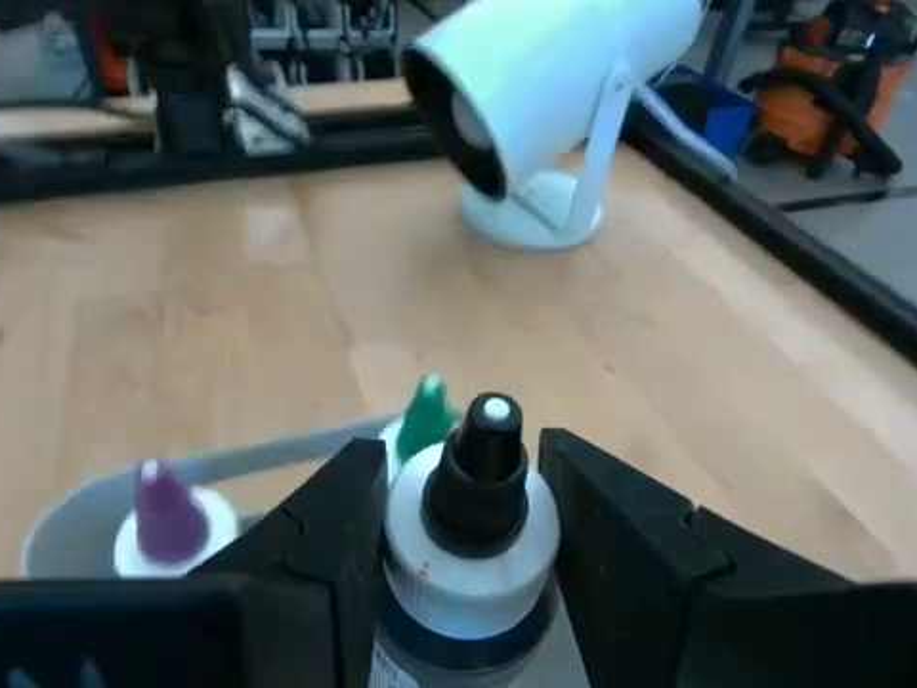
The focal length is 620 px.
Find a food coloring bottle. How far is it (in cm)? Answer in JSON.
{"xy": [472, 501], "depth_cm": 8.3}
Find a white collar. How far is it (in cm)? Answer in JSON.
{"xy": [463, 560], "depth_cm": 8.7}
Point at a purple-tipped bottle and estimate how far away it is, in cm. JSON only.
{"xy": [163, 515], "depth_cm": 12.5}
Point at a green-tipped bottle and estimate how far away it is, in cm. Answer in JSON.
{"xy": [425, 409], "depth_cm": 14.3}
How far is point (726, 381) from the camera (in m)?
0.330
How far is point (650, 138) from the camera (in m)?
0.521
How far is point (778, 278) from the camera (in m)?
0.406
